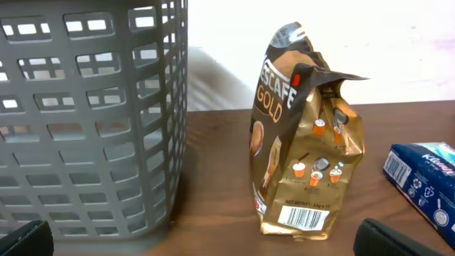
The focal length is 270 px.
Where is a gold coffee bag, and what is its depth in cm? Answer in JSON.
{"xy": [307, 144], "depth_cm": 24.4}
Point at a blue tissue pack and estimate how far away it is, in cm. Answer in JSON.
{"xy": [429, 171], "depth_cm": 30.7}
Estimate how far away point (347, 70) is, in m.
0.581
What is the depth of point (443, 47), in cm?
54.8
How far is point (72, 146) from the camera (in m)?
0.195
